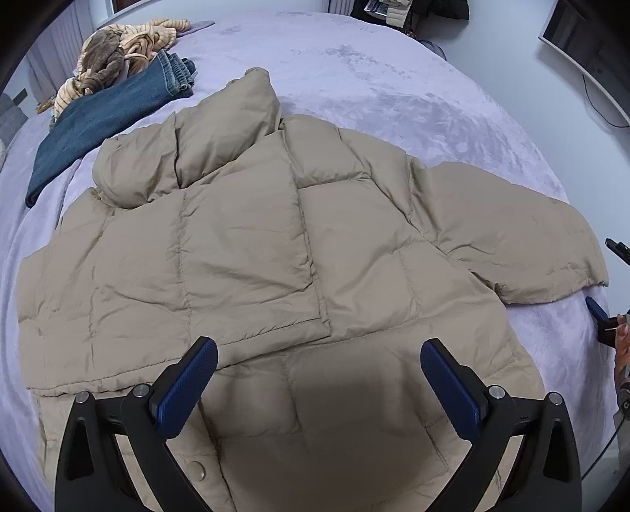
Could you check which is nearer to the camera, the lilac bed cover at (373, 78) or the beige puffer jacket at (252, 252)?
beige puffer jacket

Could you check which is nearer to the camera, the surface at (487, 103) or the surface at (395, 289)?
surface at (395, 289)

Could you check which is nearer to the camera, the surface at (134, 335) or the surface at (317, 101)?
surface at (134, 335)

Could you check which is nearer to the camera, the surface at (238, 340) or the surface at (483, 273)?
surface at (238, 340)

